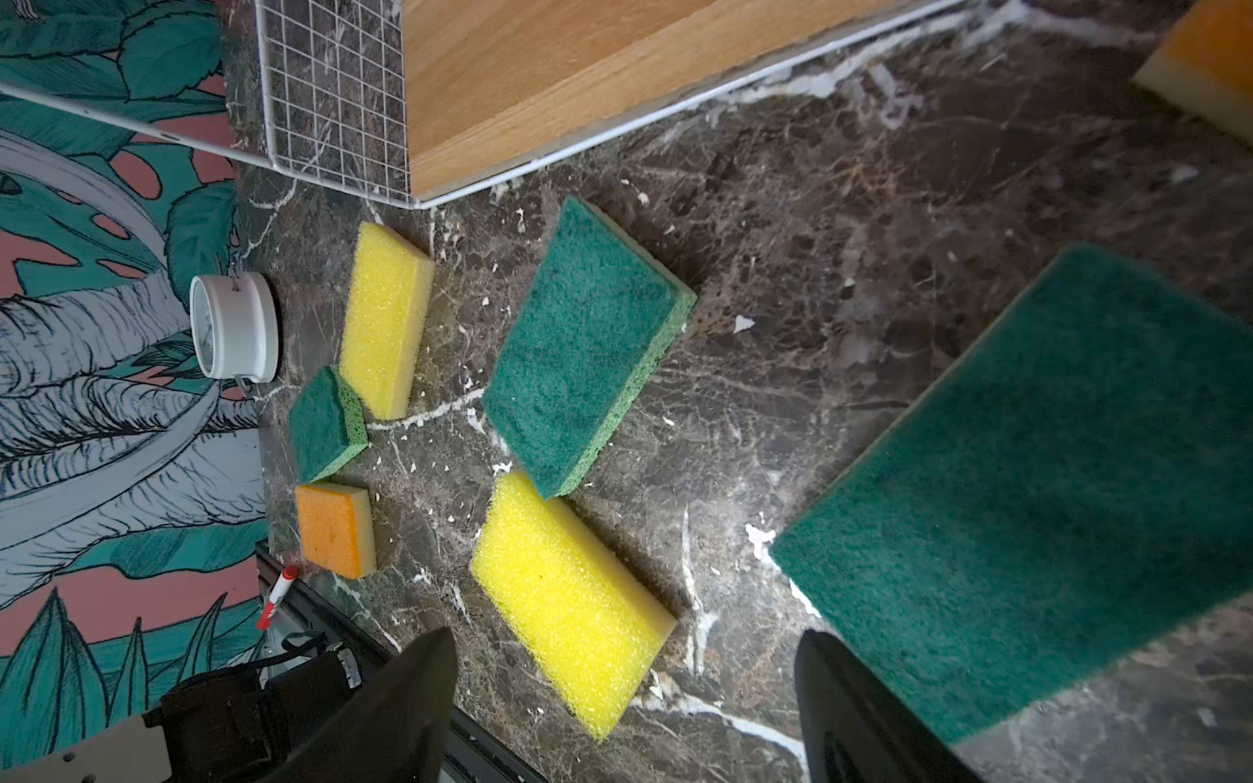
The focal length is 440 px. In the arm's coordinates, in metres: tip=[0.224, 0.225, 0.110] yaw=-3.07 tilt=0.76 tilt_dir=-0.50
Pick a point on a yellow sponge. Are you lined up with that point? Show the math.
Yellow sponge: at (569, 595)
Where the gripper would land, going straight down: (775, 524)
Gap right in the image ≈ -0.090 m
Gap up in the image ≈ -0.046 m
Image right, in the arm's axes = (cos(yaw), sin(yaw)) = (cos(-3.07), sin(-3.07)) = (-0.997, -0.072)
Image up, in the arm's axes = (-sin(yaw), cos(yaw)) = (0.072, -0.997)
Move = gap right × image right + gap up × image up = -0.090 × (-0.997, -0.072) + (-0.046) × (0.072, -0.997) = (0.086, 0.052) m
Goal = tip + move = (0.224, 0.225) + (0.086, 0.052) = (0.310, 0.277) m
Distance to move = √(0.086² + 0.052²) = 0.100 m
Lined up (within 0.02 m)? 0.100 ≥ 0.02, so no
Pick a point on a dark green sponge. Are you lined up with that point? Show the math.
Dark green sponge: at (1029, 487)
Where the gripper would land, going straight down: (775, 524)
Gap right in the image ≈ 0.070 m
Gap up in the image ≈ 0.029 m
Image right, in the arm's axes = (cos(yaw), sin(yaw)) = (cos(-3.07), sin(-3.07)) = (-0.997, -0.072)
Image up, in the arm's axes = (-sin(yaw), cos(yaw)) = (0.072, -0.997)
Move = gap right × image right + gap up × image up = 0.070 × (-0.997, -0.072) + 0.029 × (0.072, -0.997) = (-0.068, -0.034) m
Goal = tip + move = (0.224, 0.225) + (-0.068, -0.034) = (0.156, 0.191) m
Distance to move = √((-0.068)² + (-0.034)²) = 0.076 m
Lined up (within 0.02 m)? 0.076 ≥ 0.02, so no
